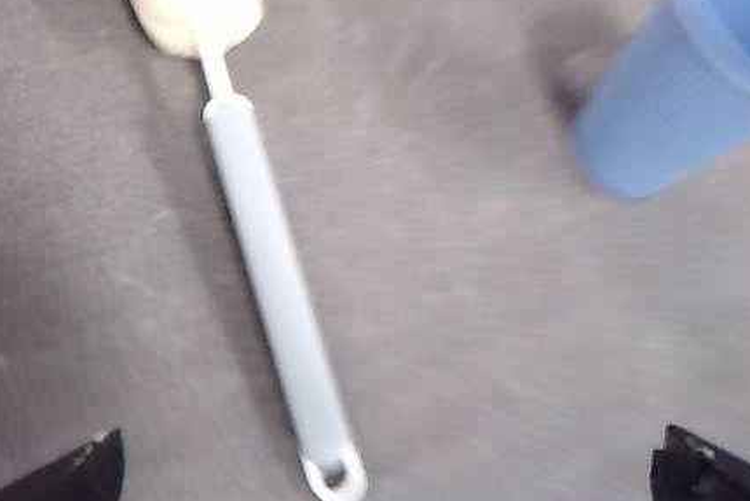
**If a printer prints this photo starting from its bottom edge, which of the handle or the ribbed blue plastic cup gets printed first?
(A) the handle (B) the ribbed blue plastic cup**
A

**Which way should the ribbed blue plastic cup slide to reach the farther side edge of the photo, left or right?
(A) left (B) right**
A

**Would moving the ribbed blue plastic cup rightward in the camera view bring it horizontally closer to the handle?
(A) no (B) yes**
A

